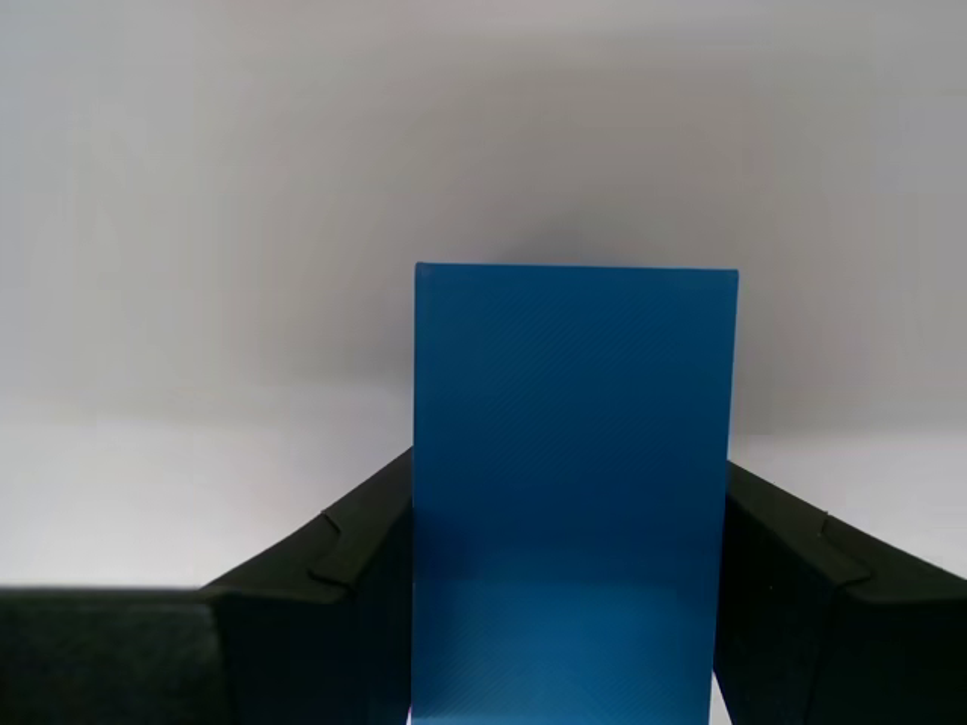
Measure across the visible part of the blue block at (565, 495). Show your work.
True size ~ 4.1 cm
Endpoints: (414, 494), (723, 497)
Size in pixels = sqrt((723 - 414)**2 + (497 - 494)**2) = 309 px
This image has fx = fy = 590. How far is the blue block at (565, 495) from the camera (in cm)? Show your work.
Depth = focal length * true size / size in pixels = 590 * 4.1 / 309 = 7.8 cm
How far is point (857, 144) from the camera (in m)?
0.125
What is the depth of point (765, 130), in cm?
12.6
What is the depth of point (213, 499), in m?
0.141
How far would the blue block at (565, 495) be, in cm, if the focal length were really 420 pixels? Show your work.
Depth = focal length * true size / size in pixels = 420 * 4.1 / 309 = 5.6 cm
